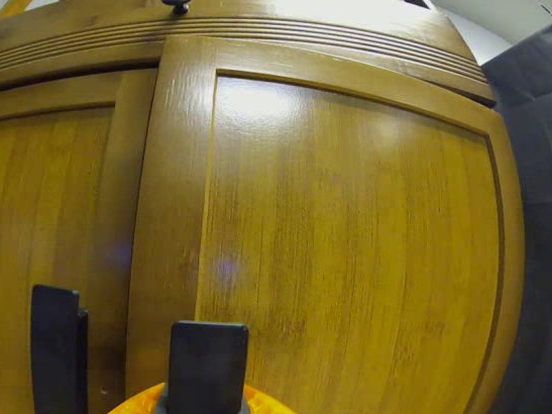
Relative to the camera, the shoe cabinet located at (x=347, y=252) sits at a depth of 16.8cm.
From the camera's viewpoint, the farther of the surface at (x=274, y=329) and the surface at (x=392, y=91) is the surface at (x=392, y=91).
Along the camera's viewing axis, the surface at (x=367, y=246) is 17.1cm out.
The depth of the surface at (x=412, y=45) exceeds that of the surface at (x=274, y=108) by 5.2cm.
